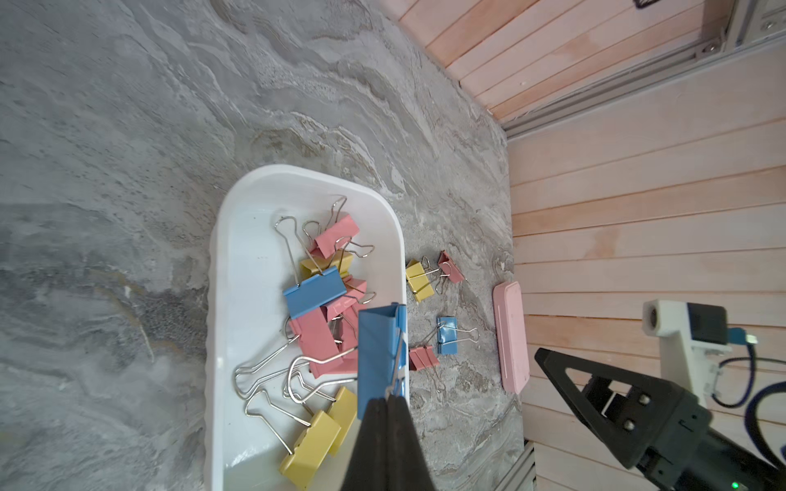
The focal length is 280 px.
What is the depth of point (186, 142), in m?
0.201
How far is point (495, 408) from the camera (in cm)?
52.9
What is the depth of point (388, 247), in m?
0.271
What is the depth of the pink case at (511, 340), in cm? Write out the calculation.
Physical span ~ 20.7 cm
Edges: (505, 282), (517, 393)
Span in pixels = sqrt((517 - 505)**2 + (393 - 282)**2) = 112 px
Distance from the camera = focal length * physical span / span in pixels = 280 * 20.7 / 112 = 51.8 cm
